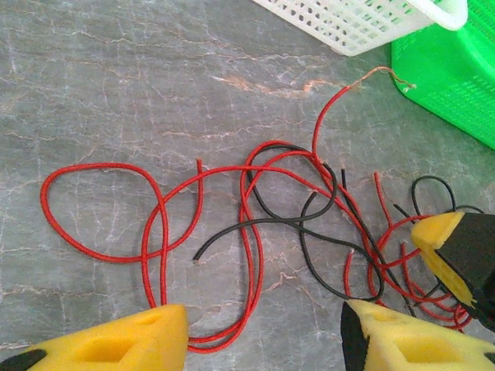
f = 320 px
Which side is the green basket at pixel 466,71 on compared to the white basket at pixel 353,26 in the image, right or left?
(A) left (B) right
B
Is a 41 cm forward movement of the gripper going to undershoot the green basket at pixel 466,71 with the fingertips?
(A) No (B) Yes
A
